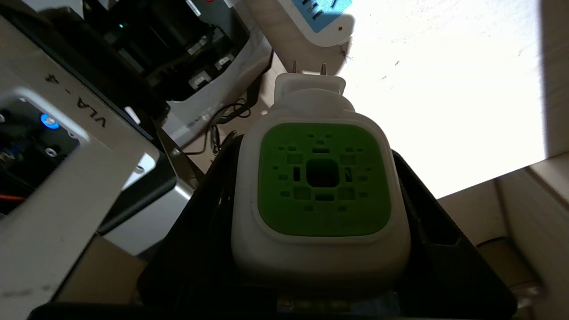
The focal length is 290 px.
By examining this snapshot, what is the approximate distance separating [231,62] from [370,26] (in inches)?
26.75

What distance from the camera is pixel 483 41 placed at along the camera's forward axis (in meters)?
0.247

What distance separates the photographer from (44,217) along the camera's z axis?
0.207 m

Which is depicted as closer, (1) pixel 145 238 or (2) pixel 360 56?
(2) pixel 360 56

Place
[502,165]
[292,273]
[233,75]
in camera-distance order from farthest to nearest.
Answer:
[233,75], [502,165], [292,273]

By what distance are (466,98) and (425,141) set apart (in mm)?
57

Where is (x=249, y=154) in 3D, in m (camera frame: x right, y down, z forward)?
(-0.011, -0.003, 0.089)

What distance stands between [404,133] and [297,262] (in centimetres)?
27.3

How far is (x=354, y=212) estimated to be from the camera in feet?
0.257

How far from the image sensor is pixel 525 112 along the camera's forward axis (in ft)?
0.947

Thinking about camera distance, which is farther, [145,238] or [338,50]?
[145,238]

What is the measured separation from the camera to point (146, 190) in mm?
351

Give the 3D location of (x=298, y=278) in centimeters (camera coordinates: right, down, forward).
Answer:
(0.3, 3.0, 7.3)

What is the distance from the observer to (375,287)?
76mm

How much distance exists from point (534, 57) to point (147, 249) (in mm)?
501

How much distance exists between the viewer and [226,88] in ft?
2.812

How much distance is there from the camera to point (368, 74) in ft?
0.886

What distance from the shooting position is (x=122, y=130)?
32.0 centimetres

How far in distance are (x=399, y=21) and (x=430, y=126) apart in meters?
0.118

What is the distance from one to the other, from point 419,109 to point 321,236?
0.261 m

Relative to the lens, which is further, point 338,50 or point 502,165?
point 502,165

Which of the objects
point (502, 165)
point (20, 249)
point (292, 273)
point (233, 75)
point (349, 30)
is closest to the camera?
point (292, 273)

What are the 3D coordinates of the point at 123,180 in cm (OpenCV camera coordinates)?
(-16.4, 1.8, 28.8)
